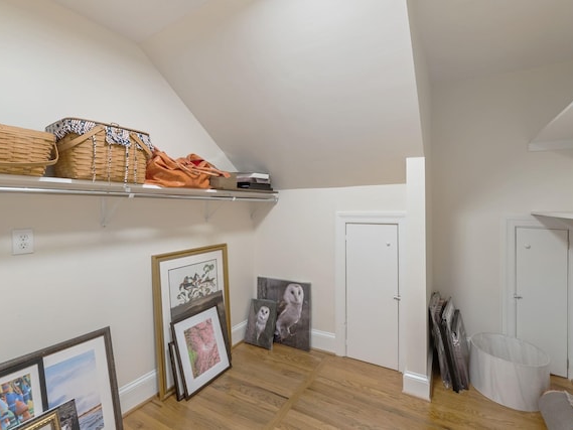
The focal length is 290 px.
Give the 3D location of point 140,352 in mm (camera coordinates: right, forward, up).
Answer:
(-985, 1992, -934)

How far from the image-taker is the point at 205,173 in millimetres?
2044

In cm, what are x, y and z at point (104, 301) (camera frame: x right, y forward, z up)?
(-111, 181, -53)

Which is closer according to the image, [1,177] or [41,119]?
[1,177]

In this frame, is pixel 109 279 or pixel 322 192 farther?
pixel 322 192

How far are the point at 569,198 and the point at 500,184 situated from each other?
452mm

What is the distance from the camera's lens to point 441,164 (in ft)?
8.50

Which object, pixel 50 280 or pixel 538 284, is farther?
pixel 538 284

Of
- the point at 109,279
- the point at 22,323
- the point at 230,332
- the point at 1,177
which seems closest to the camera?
the point at 1,177

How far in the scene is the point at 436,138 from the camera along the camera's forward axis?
8.55ft

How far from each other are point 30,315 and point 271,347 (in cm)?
178

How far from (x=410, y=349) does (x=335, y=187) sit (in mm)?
1405

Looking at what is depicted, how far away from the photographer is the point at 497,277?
239 cm

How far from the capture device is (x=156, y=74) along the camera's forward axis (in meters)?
2.13

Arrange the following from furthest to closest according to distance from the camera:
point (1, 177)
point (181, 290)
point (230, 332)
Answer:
point (230, 332)
point (181, 290)
point (1, 177)

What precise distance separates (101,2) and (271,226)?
2013 millimetres

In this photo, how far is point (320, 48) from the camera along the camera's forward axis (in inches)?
66.3

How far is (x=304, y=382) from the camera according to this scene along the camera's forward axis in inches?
85.2

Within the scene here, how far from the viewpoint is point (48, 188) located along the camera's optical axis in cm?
138

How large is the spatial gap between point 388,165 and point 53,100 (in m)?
2.13

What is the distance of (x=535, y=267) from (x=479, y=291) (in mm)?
450

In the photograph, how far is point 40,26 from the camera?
156cm

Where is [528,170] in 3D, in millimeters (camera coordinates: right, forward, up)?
(1957, 2259, 358)
